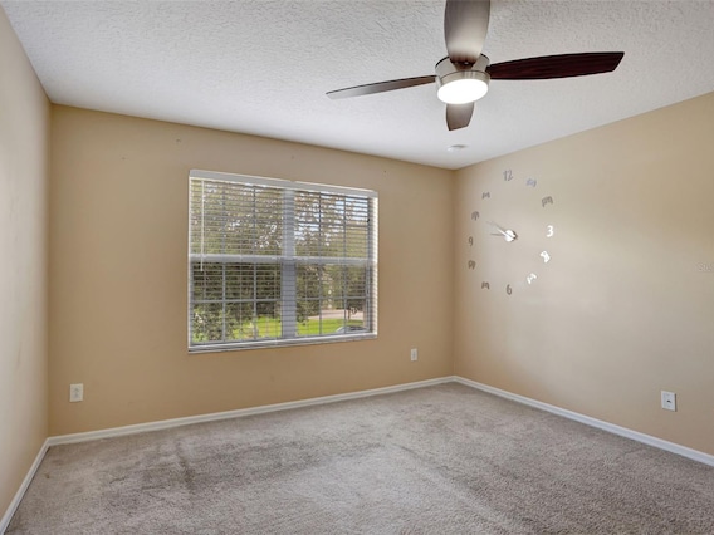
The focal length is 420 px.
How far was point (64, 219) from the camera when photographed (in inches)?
115

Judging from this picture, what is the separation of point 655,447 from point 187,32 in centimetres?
392

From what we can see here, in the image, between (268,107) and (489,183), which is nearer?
(268,107)

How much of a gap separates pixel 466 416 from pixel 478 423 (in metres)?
0.18

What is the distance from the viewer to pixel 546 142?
384 cm

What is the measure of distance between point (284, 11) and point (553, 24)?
4.19ft

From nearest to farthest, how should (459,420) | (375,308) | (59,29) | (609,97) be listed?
1. (59,29)
2. (609,97)
3. (459,420)
4. (375,308)

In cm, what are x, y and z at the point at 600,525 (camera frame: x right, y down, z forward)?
(116, 124, 207)

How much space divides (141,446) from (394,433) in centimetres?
179

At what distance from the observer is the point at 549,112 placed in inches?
124

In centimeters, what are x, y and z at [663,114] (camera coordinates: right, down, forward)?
(215, -107, 307)

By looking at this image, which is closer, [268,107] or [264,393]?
[268,107]

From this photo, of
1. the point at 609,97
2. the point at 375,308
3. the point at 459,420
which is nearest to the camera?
the point at 609,97

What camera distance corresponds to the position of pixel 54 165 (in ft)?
9.51

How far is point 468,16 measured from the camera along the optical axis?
1.54 meters

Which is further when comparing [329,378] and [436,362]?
[436,362]

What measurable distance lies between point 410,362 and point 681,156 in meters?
2.85

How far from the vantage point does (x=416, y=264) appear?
15.0ft

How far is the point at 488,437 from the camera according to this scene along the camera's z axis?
124 inches

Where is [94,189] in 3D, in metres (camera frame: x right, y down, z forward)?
(-1.91, -0.57, 3.02)

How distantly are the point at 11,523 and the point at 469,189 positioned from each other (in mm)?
4471

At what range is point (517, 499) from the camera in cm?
229

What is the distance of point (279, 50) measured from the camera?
225cm
